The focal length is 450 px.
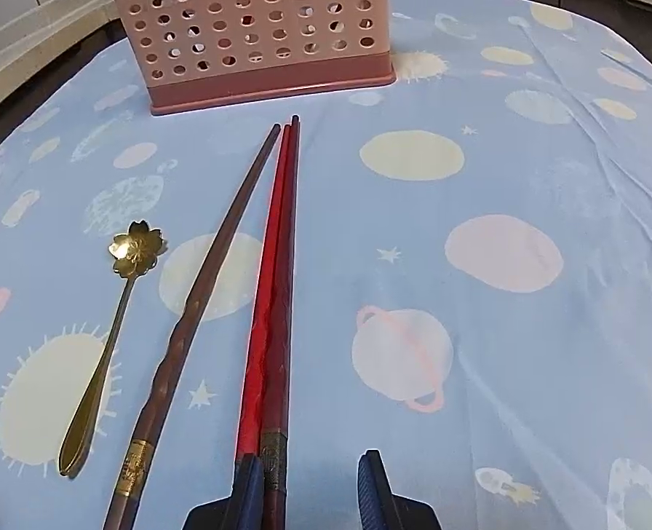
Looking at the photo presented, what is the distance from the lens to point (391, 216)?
199 millimetres

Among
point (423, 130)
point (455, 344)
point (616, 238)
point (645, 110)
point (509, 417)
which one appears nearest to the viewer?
point (509, 417)

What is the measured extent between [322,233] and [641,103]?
0.968 ft

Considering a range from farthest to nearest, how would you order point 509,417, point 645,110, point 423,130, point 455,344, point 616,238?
1. point 645,110
2. point 423,130
3. point 616,238
4. point 455,344
5. point 509,417

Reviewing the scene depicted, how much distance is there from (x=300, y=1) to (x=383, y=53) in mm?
69

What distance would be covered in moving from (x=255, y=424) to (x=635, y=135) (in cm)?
29.3

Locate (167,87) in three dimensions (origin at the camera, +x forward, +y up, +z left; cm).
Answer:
(30.8, 13.8, 11.6)

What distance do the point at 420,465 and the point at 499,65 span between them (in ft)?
1.05

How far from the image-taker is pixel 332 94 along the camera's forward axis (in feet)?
0.98

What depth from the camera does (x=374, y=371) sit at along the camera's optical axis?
146mm

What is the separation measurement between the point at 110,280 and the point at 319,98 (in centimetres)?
18.4

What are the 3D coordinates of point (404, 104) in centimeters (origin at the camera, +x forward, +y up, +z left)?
(27.7, 10.5, -5.0)

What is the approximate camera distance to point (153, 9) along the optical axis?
0.26 meters

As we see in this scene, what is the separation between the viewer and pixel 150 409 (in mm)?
142

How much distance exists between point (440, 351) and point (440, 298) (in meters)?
0.02

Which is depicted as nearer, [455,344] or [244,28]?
[455,344]

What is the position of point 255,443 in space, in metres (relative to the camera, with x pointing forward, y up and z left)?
(0.129, -0.054, 0.022)

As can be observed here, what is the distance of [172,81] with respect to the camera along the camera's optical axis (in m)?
0.30

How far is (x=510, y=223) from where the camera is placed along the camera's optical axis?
18.9 centimetres

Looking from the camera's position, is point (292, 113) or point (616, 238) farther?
point (292, 113)

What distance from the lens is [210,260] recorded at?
19.2cm

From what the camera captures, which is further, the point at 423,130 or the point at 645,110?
the point at 645,110

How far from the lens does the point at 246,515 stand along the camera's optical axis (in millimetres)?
84
